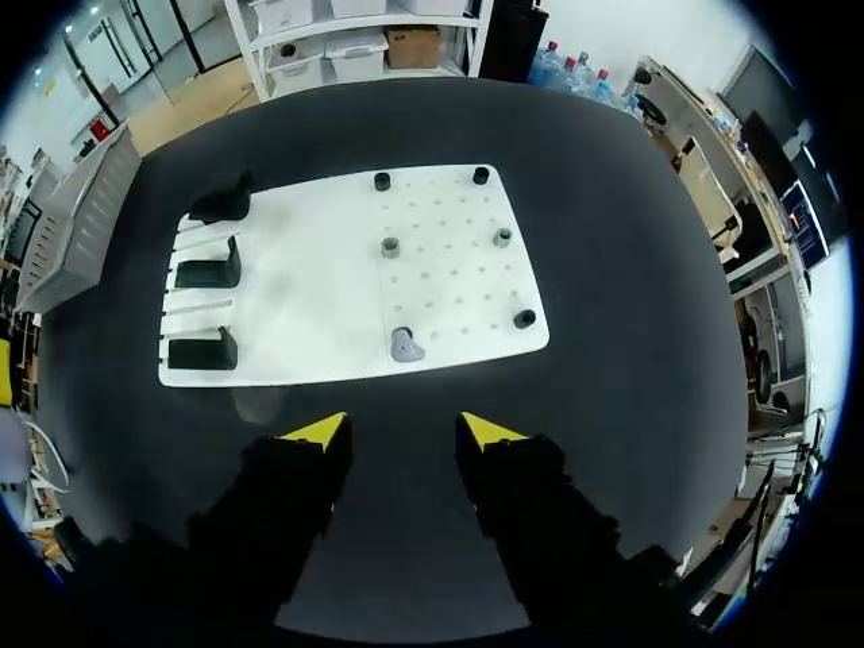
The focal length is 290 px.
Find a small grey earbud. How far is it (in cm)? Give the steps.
Position in the image: (407, 346)
Opposite edges: (407, 328), (407, 362)
Size in pixels = 362 - 328 = 34 px
True size: about 1.8 cm
Distance from the camera = focal length * true size / size in pixels = 290 * 1.8 / 34 = 15.4 cm
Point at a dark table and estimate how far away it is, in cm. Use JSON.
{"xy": [608, 407], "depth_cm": 17.3}
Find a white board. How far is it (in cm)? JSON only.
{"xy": [312, 284], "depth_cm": 18.3}
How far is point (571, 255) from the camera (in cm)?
20.5
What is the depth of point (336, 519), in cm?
14.9
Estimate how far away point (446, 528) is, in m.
0.150
